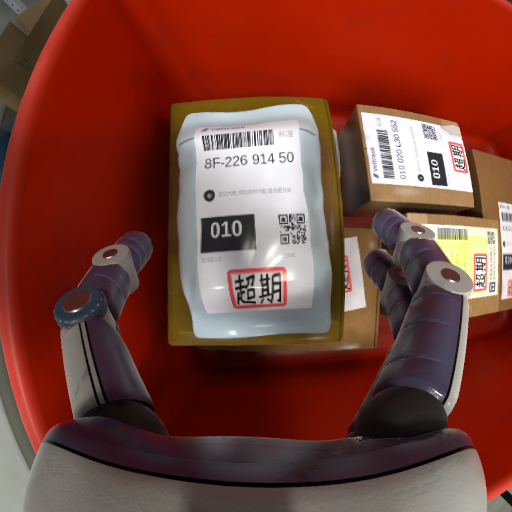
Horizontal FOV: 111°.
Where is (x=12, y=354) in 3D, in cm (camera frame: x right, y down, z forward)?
(-10.7, 4.3, 7.5)

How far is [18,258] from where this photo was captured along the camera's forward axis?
0.082 metres

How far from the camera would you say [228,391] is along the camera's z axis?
0.237m

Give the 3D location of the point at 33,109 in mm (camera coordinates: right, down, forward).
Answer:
(-106, -70, 80)

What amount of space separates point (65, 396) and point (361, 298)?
26.8cm

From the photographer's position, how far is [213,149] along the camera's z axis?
0.156 metres

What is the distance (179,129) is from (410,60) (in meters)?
0.243

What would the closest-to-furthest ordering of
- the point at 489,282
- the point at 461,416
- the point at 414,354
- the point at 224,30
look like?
the point at 414,354 → the point at 461,416 → the point at 224,30 → the point at 489,282

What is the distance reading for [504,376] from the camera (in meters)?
0.173

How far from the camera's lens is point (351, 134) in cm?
24.6

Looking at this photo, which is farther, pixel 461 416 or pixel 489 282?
pixel 489 282

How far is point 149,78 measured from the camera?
181 mm

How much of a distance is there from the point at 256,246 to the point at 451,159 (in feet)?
0.780

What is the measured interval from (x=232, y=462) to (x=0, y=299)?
118 mm

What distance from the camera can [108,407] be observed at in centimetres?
4.5

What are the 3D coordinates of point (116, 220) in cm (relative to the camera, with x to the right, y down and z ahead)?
(-9.3, -2.4, 15.8)

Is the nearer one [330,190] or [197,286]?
[197,286]

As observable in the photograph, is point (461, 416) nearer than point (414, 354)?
No

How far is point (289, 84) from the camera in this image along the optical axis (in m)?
0.250

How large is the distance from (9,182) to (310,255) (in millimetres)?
163

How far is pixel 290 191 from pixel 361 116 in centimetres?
14.4

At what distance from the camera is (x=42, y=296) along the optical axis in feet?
0.311

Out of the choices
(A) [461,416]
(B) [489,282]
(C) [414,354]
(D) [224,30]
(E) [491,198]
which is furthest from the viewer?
(E) [491,198]
